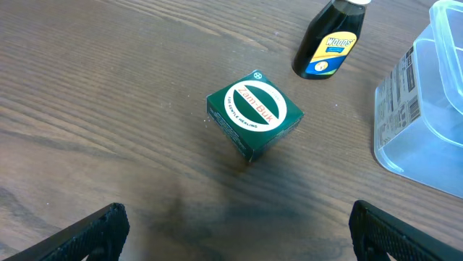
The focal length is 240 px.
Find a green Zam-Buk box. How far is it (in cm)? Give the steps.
Pixel: (256, 115)
Edges: (232, 84), (277, 139)
Size in pixels = sqrt((277 - 232)^2 + (139 - 84)^2) = 71 px
Real size ≈ 6.6 cm
Depth = focal length * real size / size in pixels = 240 * 6.6 / 71 = 22.3 cm
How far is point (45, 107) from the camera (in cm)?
21.2
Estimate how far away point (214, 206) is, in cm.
18.6
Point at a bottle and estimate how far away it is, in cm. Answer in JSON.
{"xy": [331, 35], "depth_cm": 22.1}
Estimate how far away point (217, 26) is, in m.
0.298
